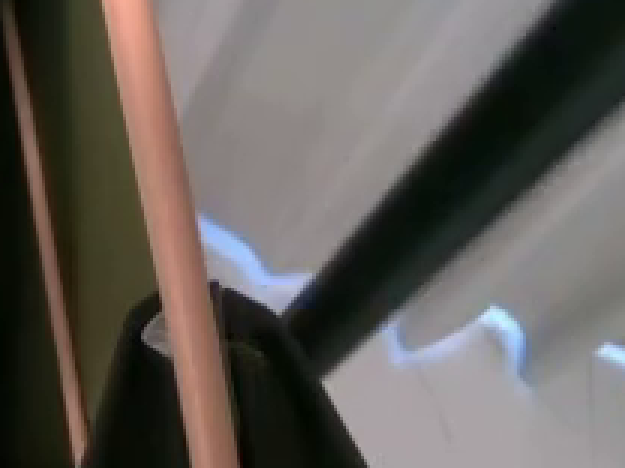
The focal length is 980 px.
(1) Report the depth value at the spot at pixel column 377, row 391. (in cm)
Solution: 136.8
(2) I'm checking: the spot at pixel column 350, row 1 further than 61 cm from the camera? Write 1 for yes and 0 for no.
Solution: 1
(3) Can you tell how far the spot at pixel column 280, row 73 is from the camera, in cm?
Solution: 103.9
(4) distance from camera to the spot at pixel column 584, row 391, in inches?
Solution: 59.8
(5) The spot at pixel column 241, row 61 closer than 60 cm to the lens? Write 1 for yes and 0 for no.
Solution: 0
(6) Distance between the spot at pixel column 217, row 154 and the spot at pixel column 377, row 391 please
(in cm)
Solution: 42.1
